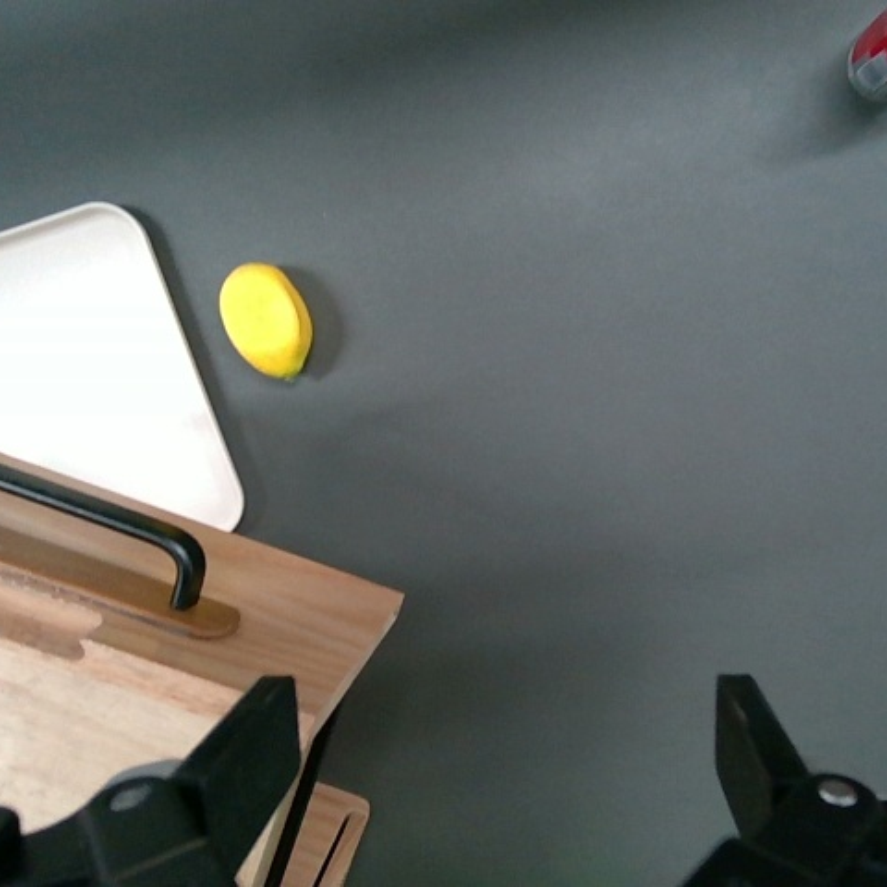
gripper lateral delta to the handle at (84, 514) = 177mm to the left.
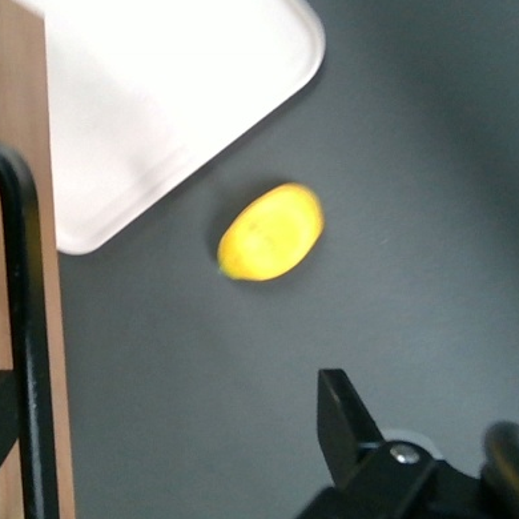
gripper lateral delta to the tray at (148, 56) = 28mm to the left.
